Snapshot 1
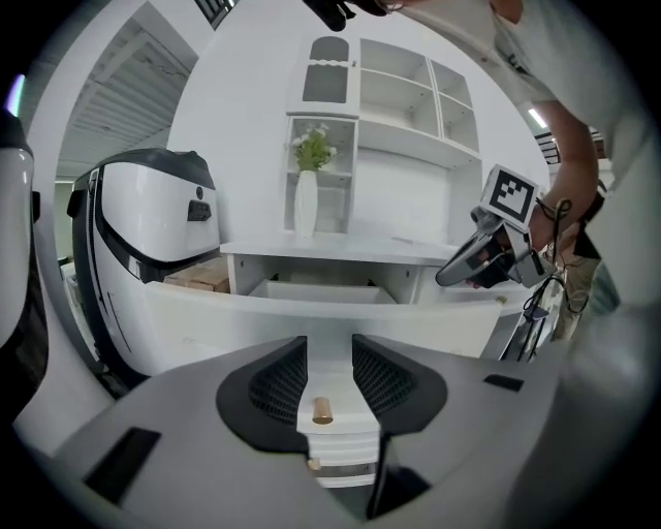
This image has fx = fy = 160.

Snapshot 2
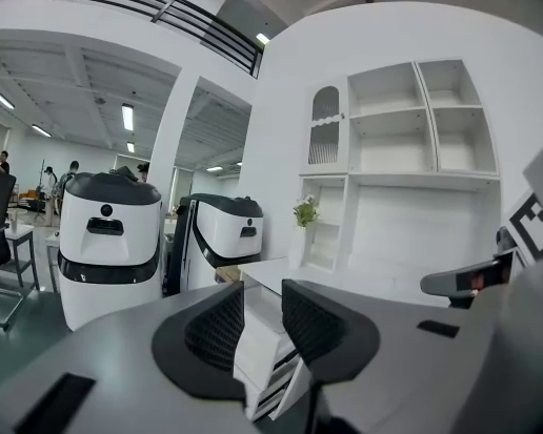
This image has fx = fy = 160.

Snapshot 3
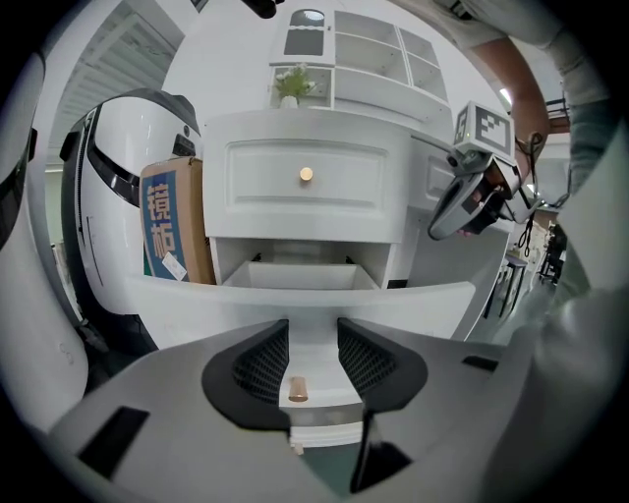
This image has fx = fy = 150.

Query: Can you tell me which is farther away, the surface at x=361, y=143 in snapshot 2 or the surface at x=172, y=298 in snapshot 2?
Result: the surface at x=361, y=143 in snapshot 2
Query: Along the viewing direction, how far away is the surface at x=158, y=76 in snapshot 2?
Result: 136.6 cm
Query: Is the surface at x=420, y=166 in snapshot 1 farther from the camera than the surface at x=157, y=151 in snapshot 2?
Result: no
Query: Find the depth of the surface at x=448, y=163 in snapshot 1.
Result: 70.4 cm
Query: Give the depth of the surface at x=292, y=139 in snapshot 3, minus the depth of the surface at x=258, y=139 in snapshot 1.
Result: -48.6 cm
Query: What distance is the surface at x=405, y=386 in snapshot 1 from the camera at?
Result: 6.3 cm
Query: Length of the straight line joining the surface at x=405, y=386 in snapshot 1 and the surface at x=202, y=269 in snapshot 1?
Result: 43.0 cm
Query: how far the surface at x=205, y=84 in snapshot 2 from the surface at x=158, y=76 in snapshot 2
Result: 83.9 cm
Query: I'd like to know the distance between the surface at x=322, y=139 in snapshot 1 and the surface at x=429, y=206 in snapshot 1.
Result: 75.0 cm
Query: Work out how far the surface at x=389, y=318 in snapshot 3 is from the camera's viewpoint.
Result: 10.7 cm
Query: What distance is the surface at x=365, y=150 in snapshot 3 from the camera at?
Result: 22.3 cm
